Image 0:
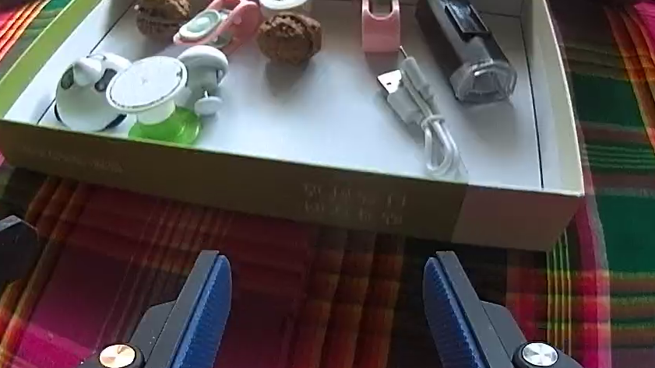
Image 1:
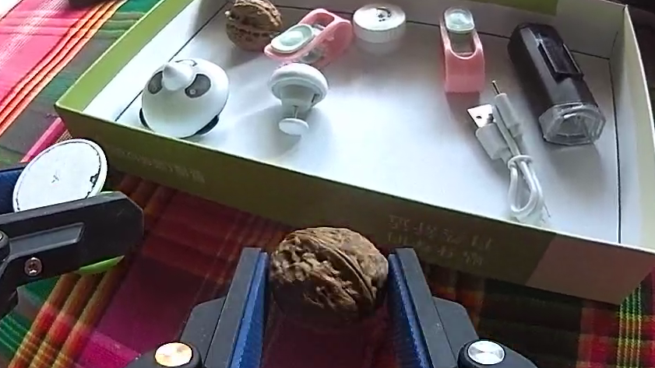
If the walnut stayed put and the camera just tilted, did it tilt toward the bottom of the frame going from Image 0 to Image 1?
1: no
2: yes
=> 1
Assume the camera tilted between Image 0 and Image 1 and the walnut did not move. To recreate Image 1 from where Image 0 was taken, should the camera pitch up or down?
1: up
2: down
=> 1
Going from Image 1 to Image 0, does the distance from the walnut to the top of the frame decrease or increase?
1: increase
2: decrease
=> 2
